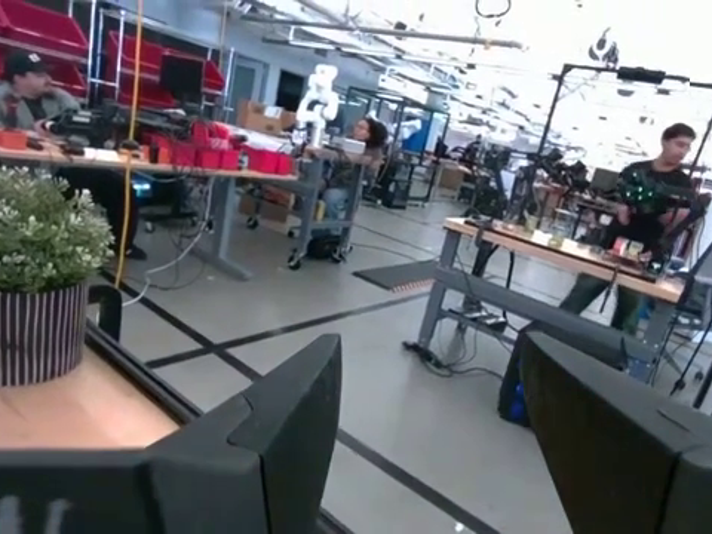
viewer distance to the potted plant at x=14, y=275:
19.7 in
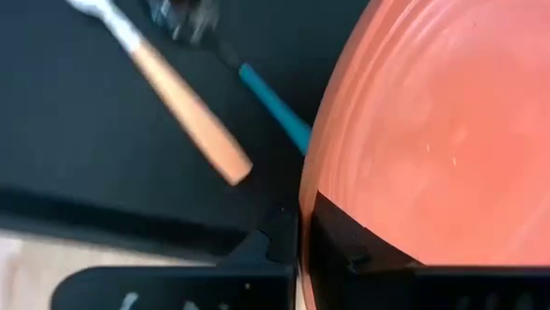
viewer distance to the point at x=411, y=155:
6.1 in
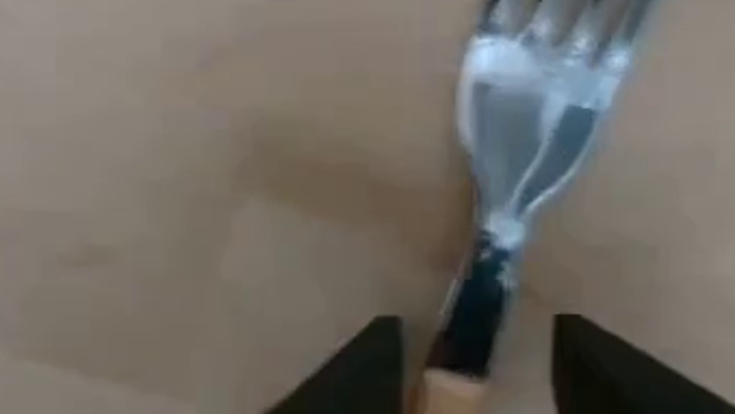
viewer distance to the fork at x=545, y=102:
4.0 in
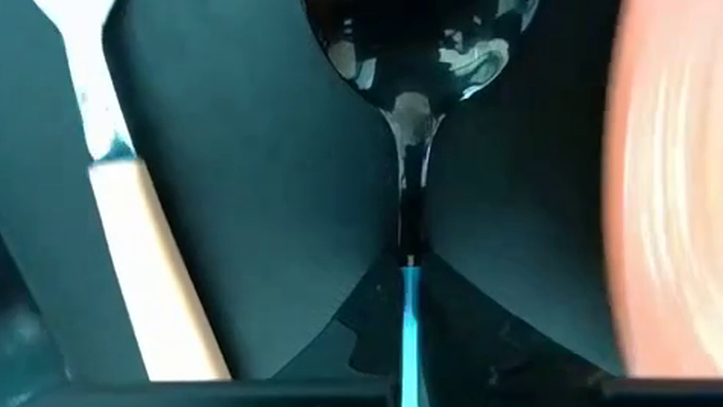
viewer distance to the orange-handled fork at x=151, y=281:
4.1 in
